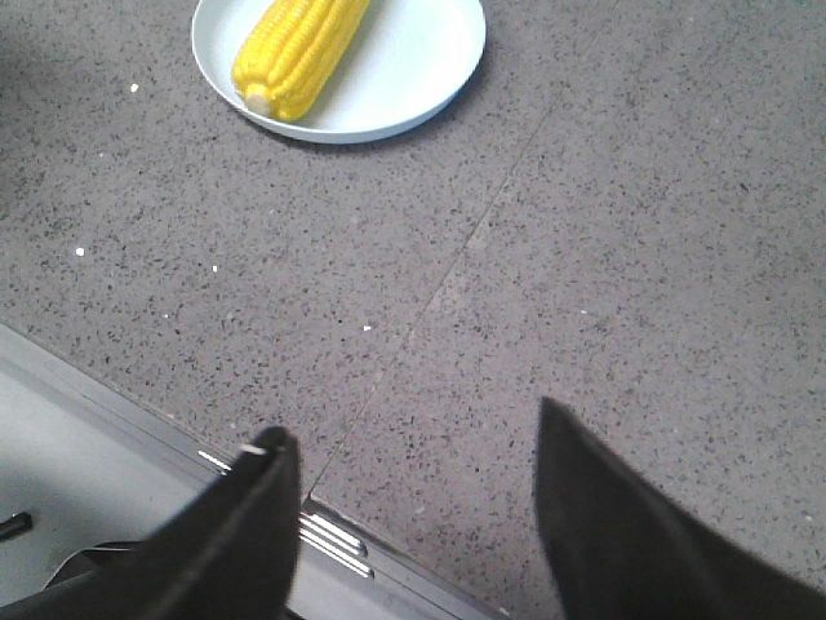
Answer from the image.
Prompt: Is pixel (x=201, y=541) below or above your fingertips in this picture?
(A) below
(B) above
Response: (A) below

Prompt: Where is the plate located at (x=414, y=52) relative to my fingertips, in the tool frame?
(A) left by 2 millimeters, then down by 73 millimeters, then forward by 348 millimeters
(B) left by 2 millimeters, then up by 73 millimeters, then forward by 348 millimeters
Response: (B) left by 2 millimeters, then up by 73 millimeters, then forward by 348 millimeters

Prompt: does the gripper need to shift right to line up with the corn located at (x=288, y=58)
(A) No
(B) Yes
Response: (A) No

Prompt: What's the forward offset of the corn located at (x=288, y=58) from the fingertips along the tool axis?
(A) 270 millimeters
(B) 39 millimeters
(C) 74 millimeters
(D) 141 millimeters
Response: (A) 270 millimeters

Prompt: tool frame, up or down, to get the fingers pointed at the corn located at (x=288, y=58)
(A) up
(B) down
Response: (A) up

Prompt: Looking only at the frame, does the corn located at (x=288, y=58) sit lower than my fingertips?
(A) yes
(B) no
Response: (B) no

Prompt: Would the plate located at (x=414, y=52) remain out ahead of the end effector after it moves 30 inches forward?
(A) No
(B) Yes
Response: (A) No

